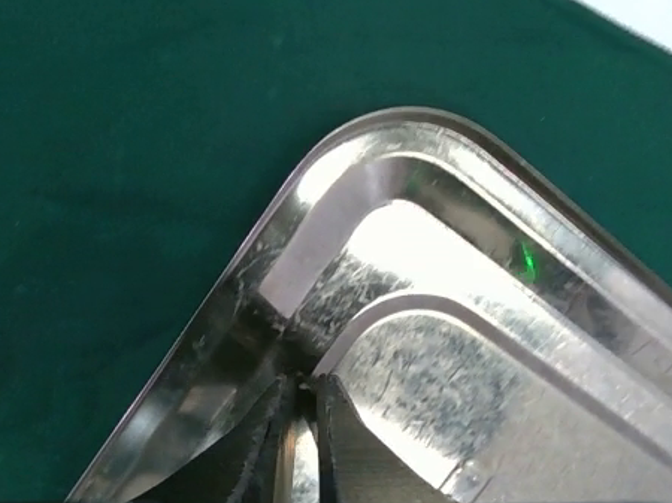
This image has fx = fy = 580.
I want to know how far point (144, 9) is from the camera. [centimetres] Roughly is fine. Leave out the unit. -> 13
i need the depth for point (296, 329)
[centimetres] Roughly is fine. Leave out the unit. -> 15
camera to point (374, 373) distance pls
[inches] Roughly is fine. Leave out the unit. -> 6
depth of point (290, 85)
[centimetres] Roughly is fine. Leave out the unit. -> 14
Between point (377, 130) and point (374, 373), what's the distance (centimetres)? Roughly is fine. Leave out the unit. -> 6
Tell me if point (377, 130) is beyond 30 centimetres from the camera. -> no
